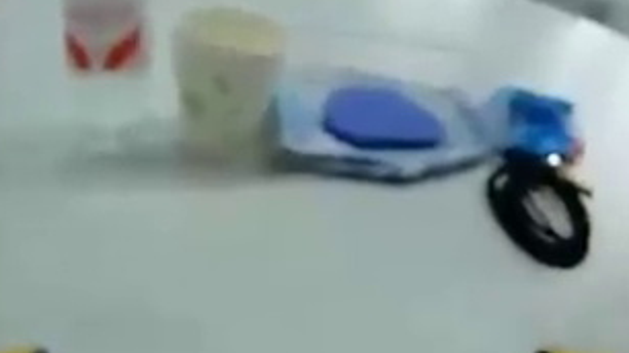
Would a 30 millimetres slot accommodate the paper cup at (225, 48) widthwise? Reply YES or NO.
NO
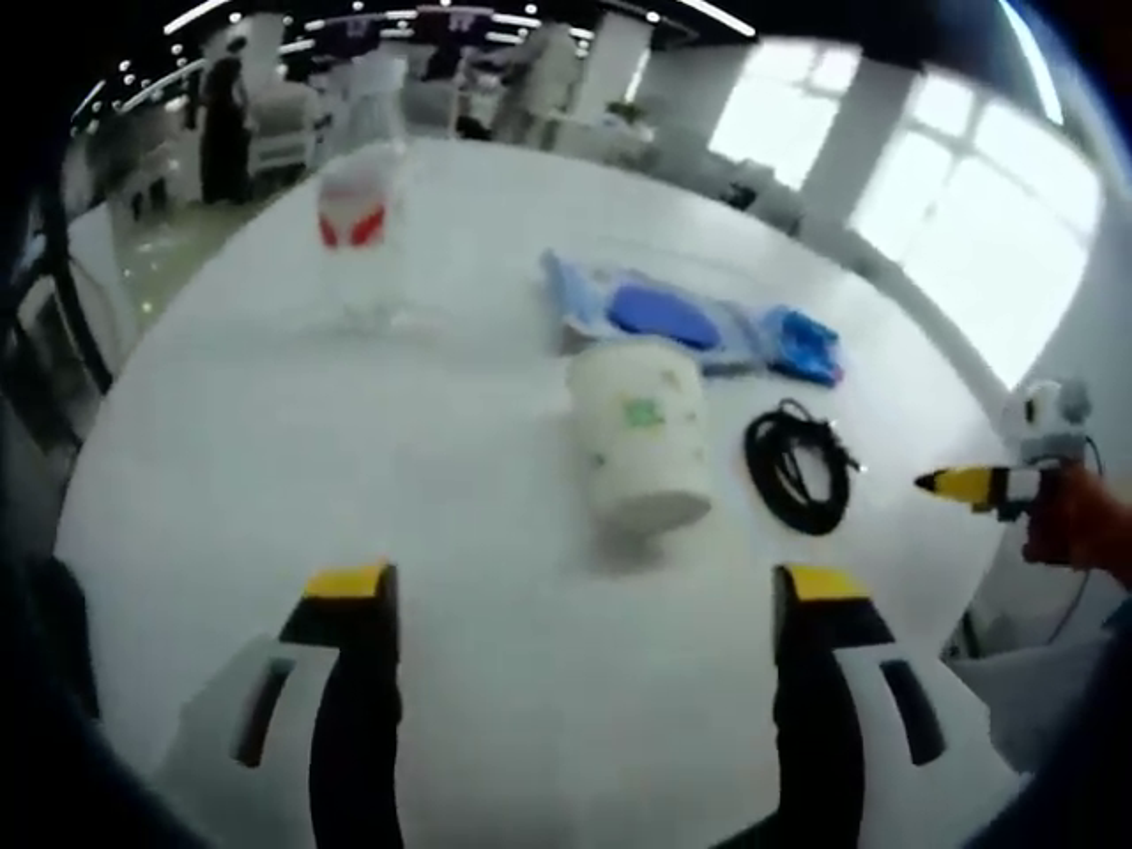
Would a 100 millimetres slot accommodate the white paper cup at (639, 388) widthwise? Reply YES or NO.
YES
